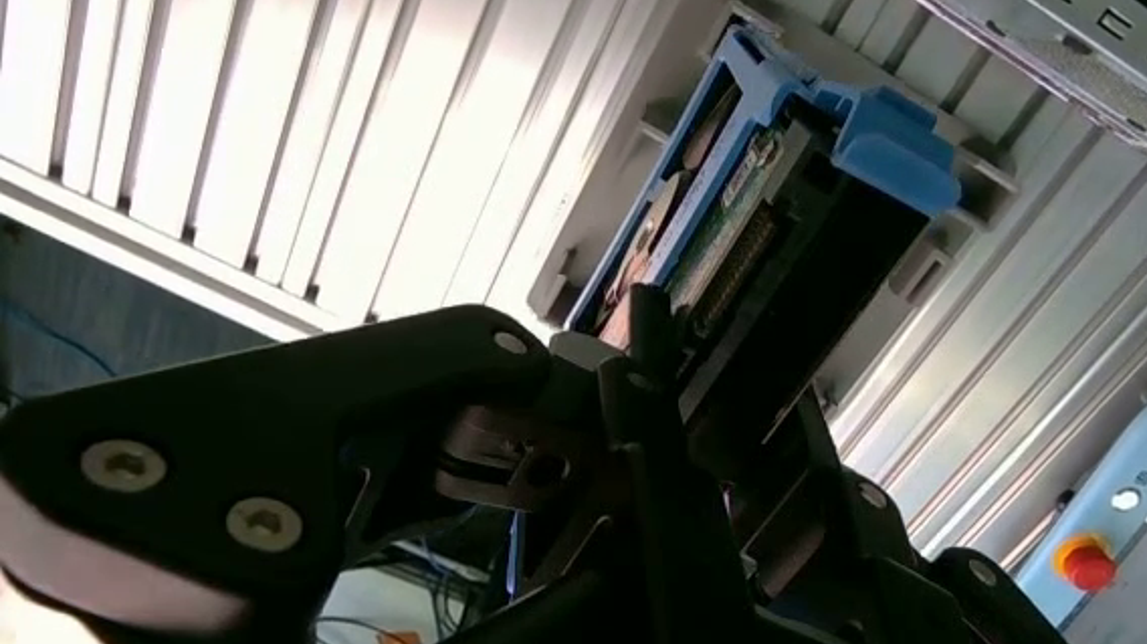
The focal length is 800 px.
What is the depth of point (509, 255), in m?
0.487
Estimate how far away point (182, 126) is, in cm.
45.6
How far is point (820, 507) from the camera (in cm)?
12.2
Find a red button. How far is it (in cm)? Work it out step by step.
Pixel: (1087, 568)
Edge pixels: (1072, 551), (1107, 586)
Apparent size = √((1107 − 1072)² + (586 − 551)²) = 49 px
True size ≈ 3.2 cm
Distance = focal length × true size / apparent size = 800 × 3.2 / 49 = 52.2 cm
